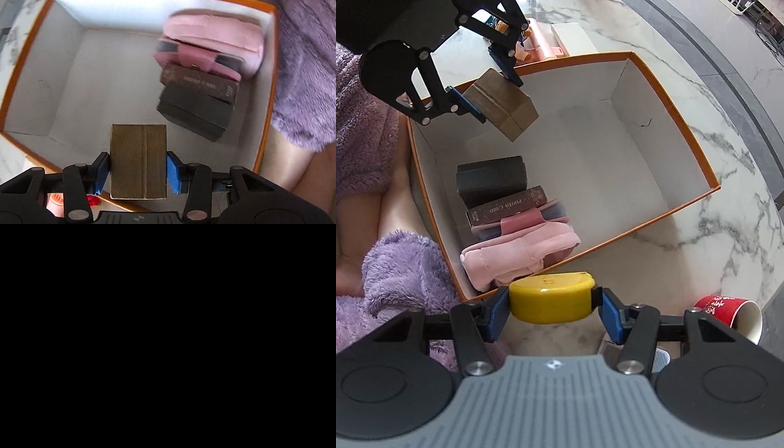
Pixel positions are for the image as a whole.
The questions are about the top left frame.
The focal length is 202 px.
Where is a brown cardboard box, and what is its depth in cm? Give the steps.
Pixel: (139, 160)
Endpoints: (138, 124), (138, 200)
Apparent size = 200 - 124 = 76 px
Actual size ≈ 5.3 cm
Depth = focal length · actual size / apparent size = 202 · 5.3 / 76 = 14.1 cm
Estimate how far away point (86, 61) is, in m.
0.32
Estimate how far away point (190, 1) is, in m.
0.18
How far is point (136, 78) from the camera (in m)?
0.29
